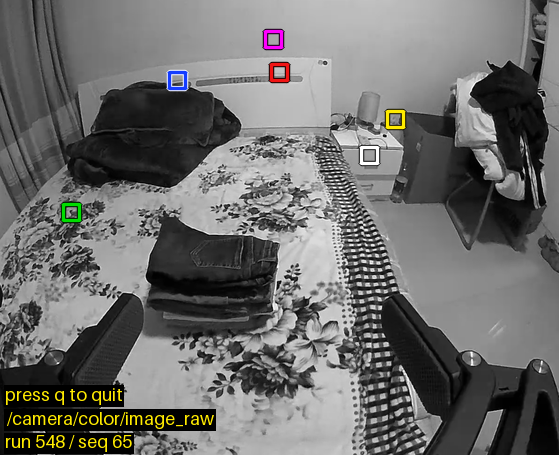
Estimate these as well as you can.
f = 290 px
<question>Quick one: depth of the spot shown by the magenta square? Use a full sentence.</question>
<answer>The depth of the spot shown by the magenta square is 5.5 feet.</answer>
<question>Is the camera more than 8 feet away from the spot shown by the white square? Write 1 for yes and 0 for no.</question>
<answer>0</answer>
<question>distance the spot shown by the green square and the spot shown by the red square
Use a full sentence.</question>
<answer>The estimated distance from the spot shown by the red square to the spot shown by the green square is 5.0 feet.</answer>
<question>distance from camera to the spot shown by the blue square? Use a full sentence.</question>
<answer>Seen from the camera, the spot shown by the blue square lies at a depth of 5.7 feet.</answer>
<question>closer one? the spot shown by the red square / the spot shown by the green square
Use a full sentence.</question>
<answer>Measured from the camera, the closer of the spot shown by the red square and the spot shown by the green square is the spot shown by the green square.</answer>
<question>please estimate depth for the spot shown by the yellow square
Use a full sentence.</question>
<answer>The camera is separated from the spot shown by the yellow square by 6.8 feet.</answer>
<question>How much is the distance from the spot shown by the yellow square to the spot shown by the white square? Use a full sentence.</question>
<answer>A string stretched from the spot shown by the yellow square to the spot shown by the white square would measure 1.8 feet.</answer>
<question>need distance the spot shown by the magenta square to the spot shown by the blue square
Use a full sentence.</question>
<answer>distance from the spot shown by the magenta square to the spot shown by the blue square is roughly 2.4 feet</answer>
